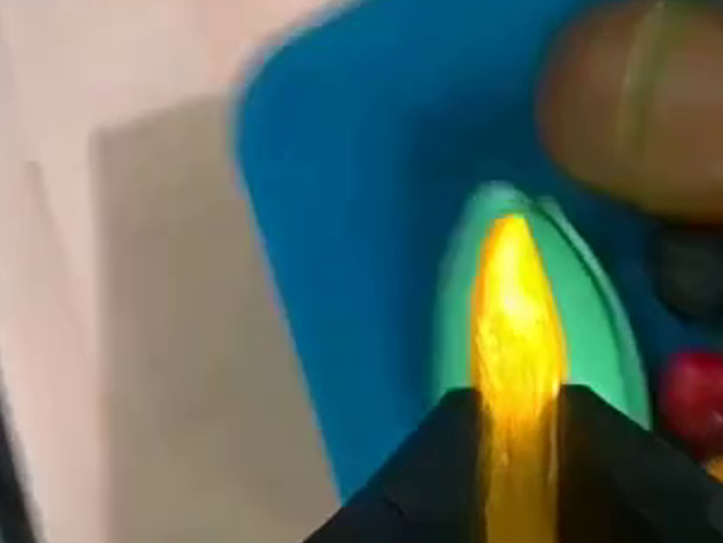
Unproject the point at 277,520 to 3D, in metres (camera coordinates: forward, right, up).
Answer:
(0.247, -0.026, -0.078)

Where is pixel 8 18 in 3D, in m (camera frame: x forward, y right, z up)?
(0.330, -0.140, 0.101)

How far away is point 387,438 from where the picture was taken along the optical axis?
0.561 feet

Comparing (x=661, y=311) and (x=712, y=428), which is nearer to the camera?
(x=712, y=428)

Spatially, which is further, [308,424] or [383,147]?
[308,424]

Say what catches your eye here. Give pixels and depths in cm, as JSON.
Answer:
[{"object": "dark berry", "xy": [702, 277], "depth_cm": 16.3}, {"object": "red berry", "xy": [704, 397], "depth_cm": 16.0}, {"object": "green pepper", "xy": [594, 344], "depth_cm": 16.2}, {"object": "brown kiwi", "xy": [690, 94], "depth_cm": 14.1}]

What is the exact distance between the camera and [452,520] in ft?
0.220

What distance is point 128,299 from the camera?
28.5cm

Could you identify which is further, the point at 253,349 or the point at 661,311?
the point at 253,349

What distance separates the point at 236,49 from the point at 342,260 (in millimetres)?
117

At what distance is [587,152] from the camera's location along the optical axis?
0.156 metres

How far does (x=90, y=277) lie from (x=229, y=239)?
65 mm

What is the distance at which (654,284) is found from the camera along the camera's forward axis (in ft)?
0.565

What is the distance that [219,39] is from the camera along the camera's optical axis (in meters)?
0.272

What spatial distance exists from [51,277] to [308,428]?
126mm

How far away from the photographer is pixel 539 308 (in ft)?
0.338

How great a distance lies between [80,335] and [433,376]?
0.166 m

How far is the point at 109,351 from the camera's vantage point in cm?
28.8
